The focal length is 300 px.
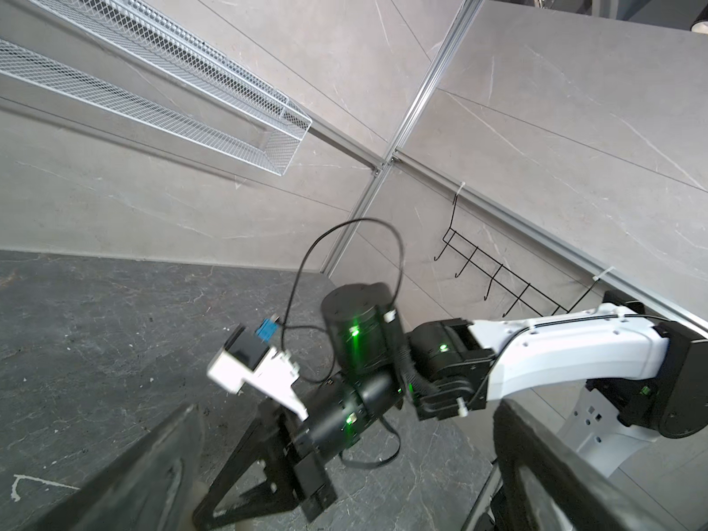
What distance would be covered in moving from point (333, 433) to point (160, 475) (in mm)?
209

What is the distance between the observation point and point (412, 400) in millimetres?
278

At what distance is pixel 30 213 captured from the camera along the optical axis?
492 mm

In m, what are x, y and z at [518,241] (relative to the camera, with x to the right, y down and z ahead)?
(0.419, -0.059, 0.762)

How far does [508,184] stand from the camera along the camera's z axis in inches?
30.87

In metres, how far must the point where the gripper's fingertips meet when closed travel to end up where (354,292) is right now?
0.181

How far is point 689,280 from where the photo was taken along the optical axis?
1.914ft

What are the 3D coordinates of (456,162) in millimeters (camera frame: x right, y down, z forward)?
(303, -288, 873)

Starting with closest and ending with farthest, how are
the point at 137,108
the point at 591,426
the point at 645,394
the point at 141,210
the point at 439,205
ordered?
the point at 645,394, the point at 591,426, the point at 137,108, the point at 141,210, the point at 439,205

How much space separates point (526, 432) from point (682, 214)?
80.0 centimetres

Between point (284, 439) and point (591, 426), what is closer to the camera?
point (284, 439)

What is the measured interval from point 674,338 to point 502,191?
567 millimetres

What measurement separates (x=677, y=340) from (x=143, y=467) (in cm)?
41.8

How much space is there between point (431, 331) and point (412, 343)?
2.3 centimetres

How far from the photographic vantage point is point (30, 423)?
0.333 m

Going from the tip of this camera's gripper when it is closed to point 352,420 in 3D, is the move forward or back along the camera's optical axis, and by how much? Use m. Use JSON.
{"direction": "forward", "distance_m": 0.176}

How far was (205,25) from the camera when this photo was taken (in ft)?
1.647

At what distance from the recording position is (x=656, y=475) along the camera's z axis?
616 millimetres

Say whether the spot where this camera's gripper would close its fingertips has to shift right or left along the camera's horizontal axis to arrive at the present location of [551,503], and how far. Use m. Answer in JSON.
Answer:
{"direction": "right", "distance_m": 0.048}

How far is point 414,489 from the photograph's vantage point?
54.5cm

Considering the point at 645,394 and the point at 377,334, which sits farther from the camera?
the point at 645,394

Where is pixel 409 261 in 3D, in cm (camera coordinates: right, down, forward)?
(17.7, -1.6, 95.2)

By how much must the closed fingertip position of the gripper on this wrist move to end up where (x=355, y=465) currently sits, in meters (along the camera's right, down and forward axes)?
(0.004, 0.263, 0.411)

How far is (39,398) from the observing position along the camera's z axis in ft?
1.159

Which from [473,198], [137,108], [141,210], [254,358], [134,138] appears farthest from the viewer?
[473,198]

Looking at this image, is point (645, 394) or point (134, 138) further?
point (134, 138)

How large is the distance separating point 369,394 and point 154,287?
51.9cm
